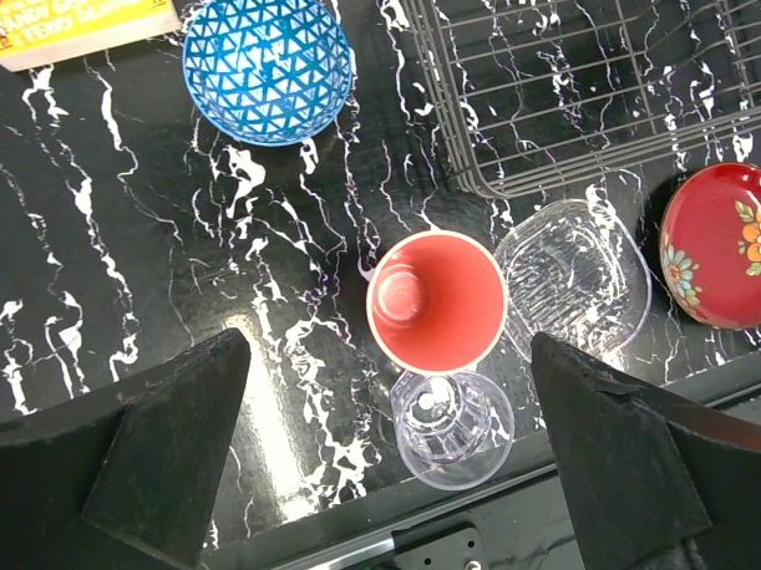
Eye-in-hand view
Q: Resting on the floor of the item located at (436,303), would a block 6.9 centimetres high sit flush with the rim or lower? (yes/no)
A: yes
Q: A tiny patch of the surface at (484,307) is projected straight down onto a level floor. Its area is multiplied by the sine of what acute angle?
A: 8 deg
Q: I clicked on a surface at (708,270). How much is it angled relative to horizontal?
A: 2 deg
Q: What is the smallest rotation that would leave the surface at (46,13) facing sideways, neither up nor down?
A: 89 deg
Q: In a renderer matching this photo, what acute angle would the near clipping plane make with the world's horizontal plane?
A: 8 deg
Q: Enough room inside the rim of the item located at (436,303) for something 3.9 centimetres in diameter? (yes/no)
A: yes
